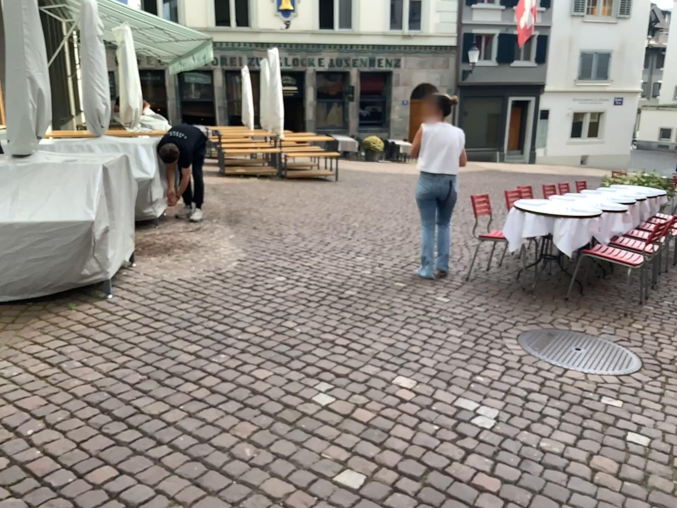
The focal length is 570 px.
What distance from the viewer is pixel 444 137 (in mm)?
4723

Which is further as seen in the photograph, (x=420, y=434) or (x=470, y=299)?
(x=470, y=299)

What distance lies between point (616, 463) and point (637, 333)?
6.52ft

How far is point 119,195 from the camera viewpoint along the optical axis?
4.25 m

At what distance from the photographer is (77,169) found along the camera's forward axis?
157 inches

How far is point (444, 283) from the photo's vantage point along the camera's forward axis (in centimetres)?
491

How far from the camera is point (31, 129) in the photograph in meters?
3.94

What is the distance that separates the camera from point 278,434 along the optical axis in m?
2.42

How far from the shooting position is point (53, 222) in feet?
11.5

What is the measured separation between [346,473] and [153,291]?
245cm

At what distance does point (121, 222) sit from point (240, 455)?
2614 millimetres

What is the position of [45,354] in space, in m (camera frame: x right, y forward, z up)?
(-1.54, 3.04, -0.54)

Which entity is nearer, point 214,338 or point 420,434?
point 420,434

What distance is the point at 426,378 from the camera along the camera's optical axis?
3.07 m

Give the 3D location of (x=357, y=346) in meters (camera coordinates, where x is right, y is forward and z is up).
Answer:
(0.14, 3.41, -0.55)

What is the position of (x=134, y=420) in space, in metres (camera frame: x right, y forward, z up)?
(-0.85, 2.45, -0.72)

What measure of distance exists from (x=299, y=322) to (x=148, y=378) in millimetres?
1144

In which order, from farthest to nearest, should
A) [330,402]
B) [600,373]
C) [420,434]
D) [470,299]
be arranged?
1. [470,299]
2. [600,373]
3. [330,402]
4. [420,434]

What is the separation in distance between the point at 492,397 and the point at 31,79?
3.56 m

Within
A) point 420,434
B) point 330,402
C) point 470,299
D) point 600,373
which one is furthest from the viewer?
point 470,299

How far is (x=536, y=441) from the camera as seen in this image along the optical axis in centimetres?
252

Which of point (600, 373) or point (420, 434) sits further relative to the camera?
point (600, 373)

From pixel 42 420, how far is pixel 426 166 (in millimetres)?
3460
